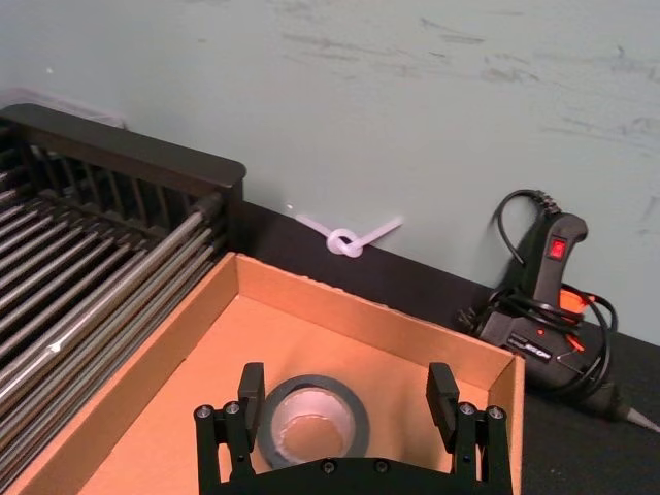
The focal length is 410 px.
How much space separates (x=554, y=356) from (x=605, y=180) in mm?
114

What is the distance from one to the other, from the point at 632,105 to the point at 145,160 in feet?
0.983

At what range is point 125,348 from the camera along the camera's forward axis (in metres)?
0.223

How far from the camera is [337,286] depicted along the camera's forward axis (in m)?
0.325

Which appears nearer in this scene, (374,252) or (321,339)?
(321,339)

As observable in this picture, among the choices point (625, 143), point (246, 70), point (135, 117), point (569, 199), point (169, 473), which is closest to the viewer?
point (169, 473)

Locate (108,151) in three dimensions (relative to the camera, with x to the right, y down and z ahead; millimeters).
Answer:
(-158, -73, 285)

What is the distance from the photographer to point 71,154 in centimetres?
30.2

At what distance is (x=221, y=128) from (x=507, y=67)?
9.44 inches

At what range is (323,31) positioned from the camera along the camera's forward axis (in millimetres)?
273

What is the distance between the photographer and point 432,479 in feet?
0.385

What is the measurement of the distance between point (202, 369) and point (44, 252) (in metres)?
0.161

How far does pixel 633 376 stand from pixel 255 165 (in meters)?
0.340

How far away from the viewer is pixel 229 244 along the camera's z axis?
11.33 inches

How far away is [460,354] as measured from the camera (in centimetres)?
25.4

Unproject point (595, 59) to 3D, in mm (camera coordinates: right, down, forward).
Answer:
(142, -105, 217)

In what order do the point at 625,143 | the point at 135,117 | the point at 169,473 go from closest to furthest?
the point at 169,473 → the point at 625,143 → the point at 135,117

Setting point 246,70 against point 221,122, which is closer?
point 246,70

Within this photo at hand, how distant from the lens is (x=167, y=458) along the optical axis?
0.216 metres

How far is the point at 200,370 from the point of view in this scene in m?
0.257

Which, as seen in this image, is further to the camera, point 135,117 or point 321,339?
point 135,117

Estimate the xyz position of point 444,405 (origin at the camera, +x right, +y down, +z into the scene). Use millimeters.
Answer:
(44, 60, 160)

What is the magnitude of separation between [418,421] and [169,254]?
0.180 m
